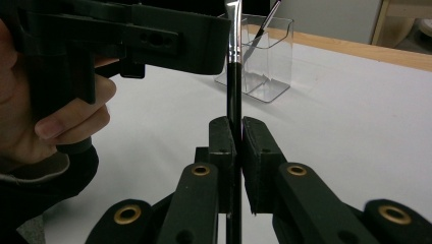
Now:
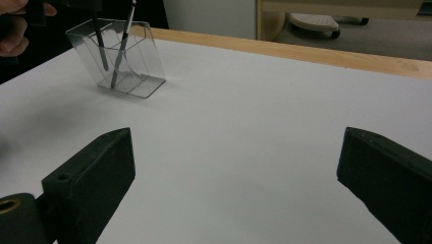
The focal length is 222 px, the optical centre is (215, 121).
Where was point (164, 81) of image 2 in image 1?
[288, 88]
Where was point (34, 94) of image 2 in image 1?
[157, 80]
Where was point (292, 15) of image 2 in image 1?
[425, 22]
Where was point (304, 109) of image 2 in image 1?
out of view
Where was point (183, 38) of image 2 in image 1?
[304, 40]
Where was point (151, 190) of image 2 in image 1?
hidden
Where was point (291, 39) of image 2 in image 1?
[418, 51]
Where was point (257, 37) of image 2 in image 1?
[371, 45]
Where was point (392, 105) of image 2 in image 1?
out of view
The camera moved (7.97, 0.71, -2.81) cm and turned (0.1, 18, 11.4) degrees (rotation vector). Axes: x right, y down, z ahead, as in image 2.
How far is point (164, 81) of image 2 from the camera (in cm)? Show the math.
Match in image 1: (288, 88)
Lens distortion: small
With the camera's turn undone = (288, 88) rotated by (-0.1, -18, -11.4) degrees = (209, 84)
Shift in x = 209 - 164 = 45 px
Pixels from centre = 209 - 215 = -6 px
Depth = (focal length * move right - pixels from centre * move ahead) / shift = (222 * 7.97 - (-6) * (-2.81)) / 45 = (1769.34 - 16.86) / 45 = 1752.48 / 45 = 38.9 cm
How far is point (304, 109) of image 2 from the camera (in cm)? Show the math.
Match in image 1: out of view, so can't triangulate
Depth: about 30.1 cm
